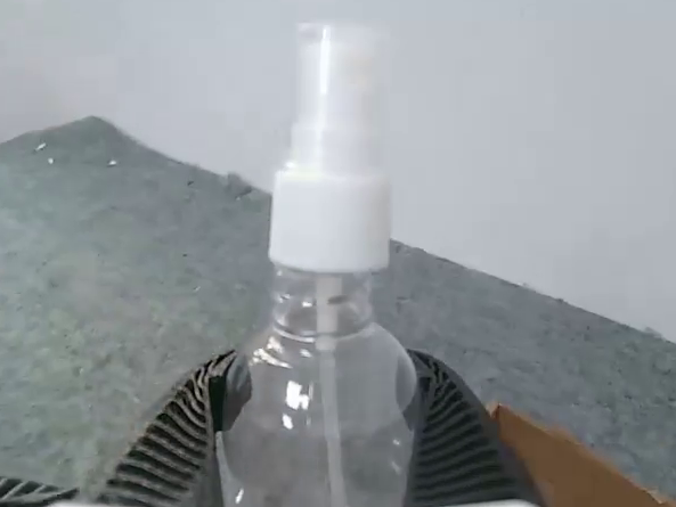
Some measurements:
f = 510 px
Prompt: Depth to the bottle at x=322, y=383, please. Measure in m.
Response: The camera is 0.106 metres from the bottle at x=322, y=383.

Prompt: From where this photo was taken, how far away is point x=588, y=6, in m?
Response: Around 0.422 metres.

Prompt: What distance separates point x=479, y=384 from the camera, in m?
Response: 0.436 metres.

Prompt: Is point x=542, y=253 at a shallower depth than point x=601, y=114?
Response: No

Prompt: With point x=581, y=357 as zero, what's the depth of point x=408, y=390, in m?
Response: -0.349 metres.

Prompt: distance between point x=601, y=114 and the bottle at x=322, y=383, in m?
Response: That's roughly 0.431 metres.

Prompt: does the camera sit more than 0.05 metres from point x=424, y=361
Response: Yes

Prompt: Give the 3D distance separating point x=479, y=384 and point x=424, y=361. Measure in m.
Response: Around 0.343 metres.

